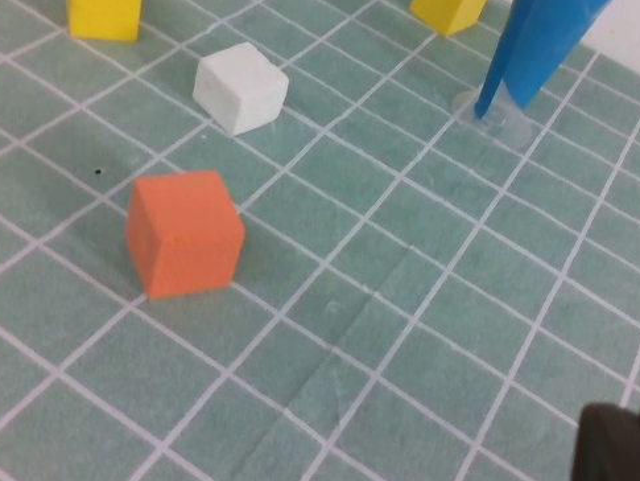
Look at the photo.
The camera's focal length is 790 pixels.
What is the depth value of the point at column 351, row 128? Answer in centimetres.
44.8 cm.

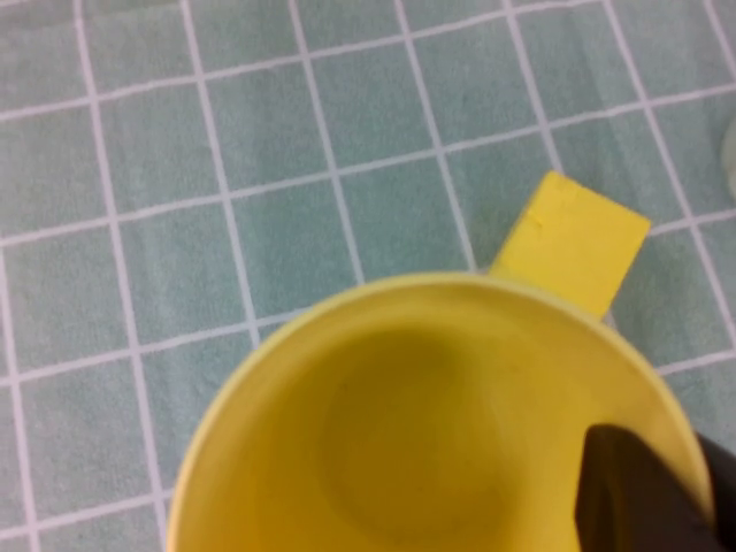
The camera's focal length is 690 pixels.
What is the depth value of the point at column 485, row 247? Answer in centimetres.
26.7 cm.

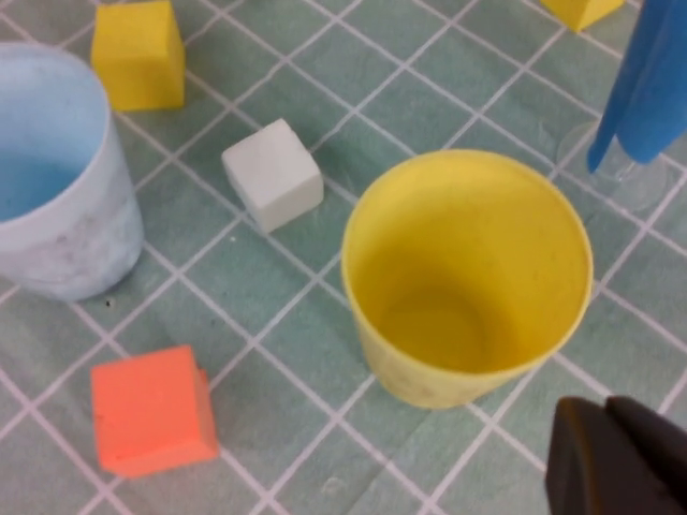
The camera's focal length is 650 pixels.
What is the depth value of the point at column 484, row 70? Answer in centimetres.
37.4 cm.

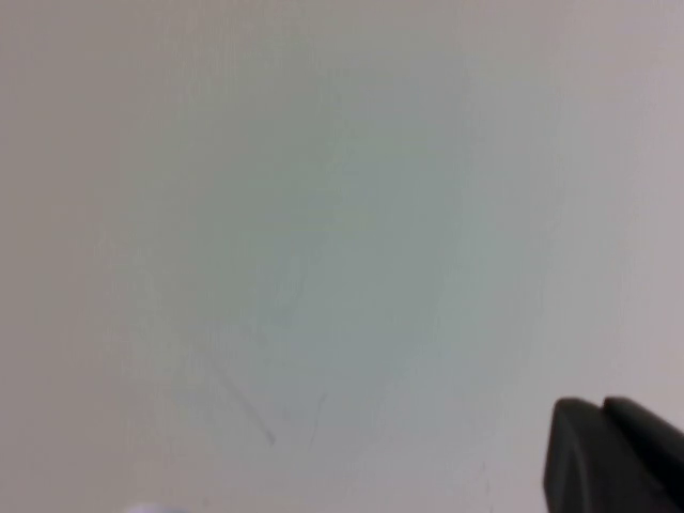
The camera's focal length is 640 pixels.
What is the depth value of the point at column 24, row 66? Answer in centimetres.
39.6 cm.

